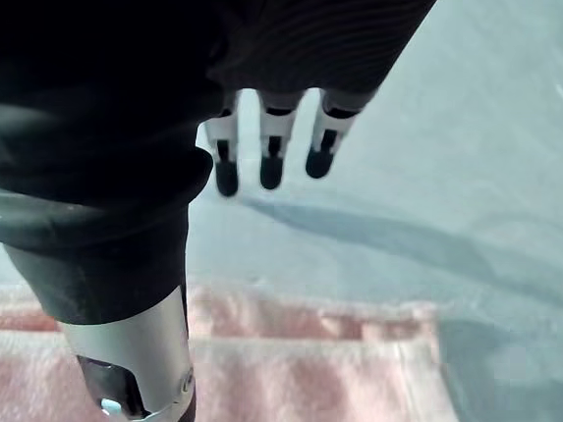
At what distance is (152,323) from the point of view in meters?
0.06

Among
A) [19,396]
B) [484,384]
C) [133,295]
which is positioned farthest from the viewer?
[484,384]

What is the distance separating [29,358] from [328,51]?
19.7cm

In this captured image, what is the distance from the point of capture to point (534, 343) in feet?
0.68

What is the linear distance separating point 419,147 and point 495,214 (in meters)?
0.07

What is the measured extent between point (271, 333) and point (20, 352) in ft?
0.44

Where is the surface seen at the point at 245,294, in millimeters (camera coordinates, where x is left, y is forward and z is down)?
(22, 177, 50)

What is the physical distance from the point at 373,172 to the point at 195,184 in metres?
0.18

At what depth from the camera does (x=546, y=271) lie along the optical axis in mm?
226

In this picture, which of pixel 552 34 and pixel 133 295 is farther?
pixel 552 34

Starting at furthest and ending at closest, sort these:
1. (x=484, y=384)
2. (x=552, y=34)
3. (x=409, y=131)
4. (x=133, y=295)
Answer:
1. (x=552, y=34)
2. (x=409, y=131)
3. (x=484, y=384)
4. (x=133, y=295)

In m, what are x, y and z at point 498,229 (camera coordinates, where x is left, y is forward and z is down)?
(-0.159, 0.227, 0.013)

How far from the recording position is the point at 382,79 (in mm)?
80

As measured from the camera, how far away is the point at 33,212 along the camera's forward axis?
46 mm

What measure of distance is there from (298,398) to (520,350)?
0.15 m

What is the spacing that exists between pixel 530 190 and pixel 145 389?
29.0 cm

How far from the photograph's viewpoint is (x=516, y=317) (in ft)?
0.69

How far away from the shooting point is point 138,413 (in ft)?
0.23

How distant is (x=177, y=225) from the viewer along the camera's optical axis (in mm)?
63

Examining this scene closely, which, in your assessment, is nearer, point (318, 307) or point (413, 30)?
point (413, 30)

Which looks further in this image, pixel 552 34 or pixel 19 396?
pixel 552 34

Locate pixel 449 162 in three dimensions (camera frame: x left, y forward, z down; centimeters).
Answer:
(-12.7, 23.4, -3.7)

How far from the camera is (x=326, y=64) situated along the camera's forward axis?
66 millimetres
